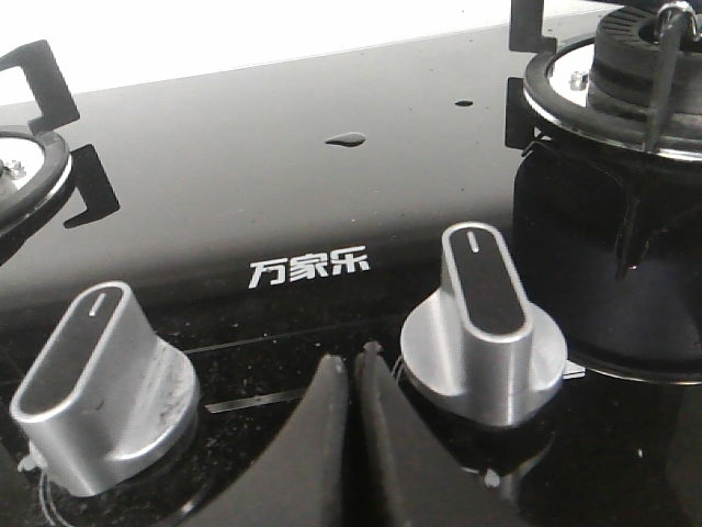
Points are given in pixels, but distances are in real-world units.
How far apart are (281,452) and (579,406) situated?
103 mm

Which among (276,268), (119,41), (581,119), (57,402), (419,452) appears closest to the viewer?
(419,452)

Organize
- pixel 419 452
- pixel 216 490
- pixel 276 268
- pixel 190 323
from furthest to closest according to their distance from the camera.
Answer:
pixel 276 268 → pixel 190 323 → pixel 216 490 → pixel 419 452

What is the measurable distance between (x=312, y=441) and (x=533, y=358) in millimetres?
74

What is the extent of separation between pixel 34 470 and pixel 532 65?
316 millimetres

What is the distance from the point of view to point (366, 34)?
1.668ft

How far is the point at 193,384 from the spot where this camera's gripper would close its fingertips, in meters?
0.051

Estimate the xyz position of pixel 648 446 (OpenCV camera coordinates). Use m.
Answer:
(0.074, 0.051, 0.136)

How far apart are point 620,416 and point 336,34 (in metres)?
0.444

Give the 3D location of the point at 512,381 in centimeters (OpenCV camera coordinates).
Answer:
(3.7, 3.2, 12.4)

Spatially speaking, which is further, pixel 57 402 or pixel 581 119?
pixel 581 119

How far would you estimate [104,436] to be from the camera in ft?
0.408

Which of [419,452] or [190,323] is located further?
[190,323]

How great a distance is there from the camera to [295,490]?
0.219ft

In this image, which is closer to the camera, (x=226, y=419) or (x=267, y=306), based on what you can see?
(x=226, y=419)

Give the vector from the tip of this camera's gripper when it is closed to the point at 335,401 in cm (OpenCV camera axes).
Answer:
(-0.2, -0.6, -2.5)

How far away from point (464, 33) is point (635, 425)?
1.282ft

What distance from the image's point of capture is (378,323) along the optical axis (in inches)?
7.23

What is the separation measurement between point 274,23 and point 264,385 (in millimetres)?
421

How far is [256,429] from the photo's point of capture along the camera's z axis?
6.09 inches

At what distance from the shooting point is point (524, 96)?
0.318 meters

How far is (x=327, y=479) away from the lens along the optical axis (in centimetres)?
6.9

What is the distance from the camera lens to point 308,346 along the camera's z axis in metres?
0.179

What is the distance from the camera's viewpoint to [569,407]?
0.148m

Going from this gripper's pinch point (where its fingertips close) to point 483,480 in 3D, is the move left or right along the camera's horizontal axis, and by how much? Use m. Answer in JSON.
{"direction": "right", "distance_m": 0.033}

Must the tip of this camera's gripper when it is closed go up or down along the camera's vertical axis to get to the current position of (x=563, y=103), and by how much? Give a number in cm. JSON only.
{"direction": "up", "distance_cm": 10.5}

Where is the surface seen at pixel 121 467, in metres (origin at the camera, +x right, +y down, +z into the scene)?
(-0.054, 0.052, 0.127)
